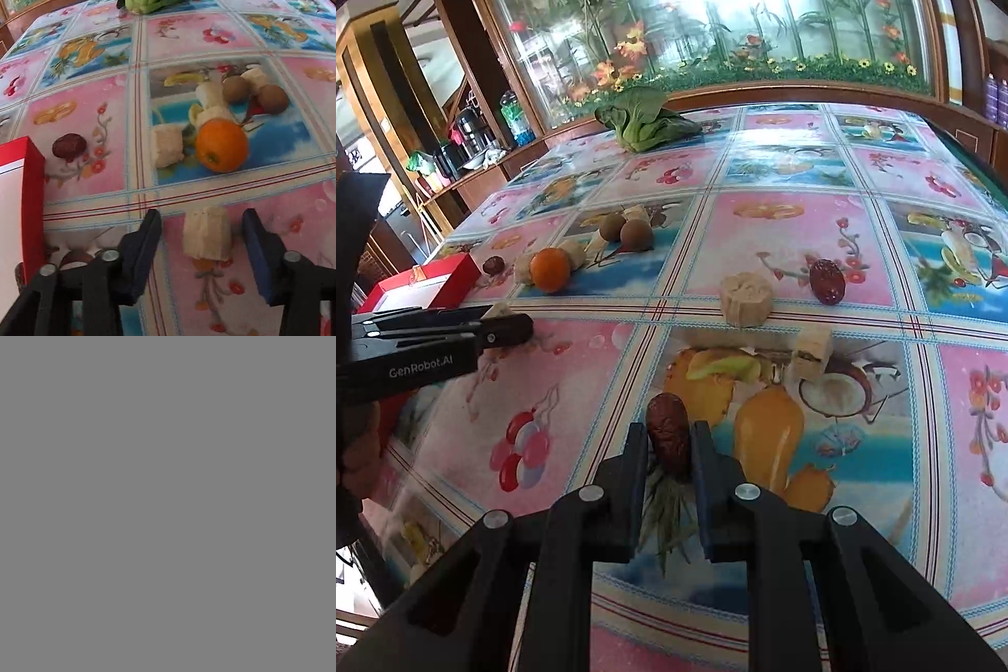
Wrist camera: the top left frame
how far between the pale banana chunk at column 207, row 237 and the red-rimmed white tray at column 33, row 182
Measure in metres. 0.122m
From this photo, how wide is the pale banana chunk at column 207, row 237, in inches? 1.0in
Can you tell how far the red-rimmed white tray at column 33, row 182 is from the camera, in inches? 4.7in
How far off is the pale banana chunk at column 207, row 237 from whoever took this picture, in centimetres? 9.6cm
